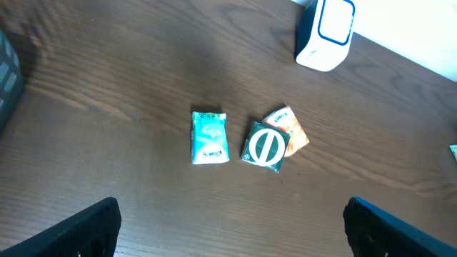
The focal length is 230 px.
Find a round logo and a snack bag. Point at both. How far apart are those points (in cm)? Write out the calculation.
Round logo: pixel (273, 135), depth ≈ 36.0 cm
Snack bag: pixel (281, 120), depth ≈ 38.9 cm
Gap in the image plane ≈ 3.1 cm
Depth gap = 38.9 - 36.0 = 2.9 cm
Straight-line distance = sqrt(gap in the image plane^2 + depth gap^2) = sqrt(3.1^2 + 2.9^2) = 4.2 cm
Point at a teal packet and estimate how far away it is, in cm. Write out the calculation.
Position in the image: (210, 146)
Opposite edges: (210, 113), (210, 163)
Apparent size = 163 - 113 = 50 px
True size ≈ 7.2 cm
Depth = focal length * true size / apparent size = 230 * 7.2 / 50 = 33.1 cm
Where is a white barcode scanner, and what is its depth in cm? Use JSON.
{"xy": [324, 29], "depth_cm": 41.5}
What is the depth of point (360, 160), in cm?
46.7
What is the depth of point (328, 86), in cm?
48.1
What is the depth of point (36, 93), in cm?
29.8
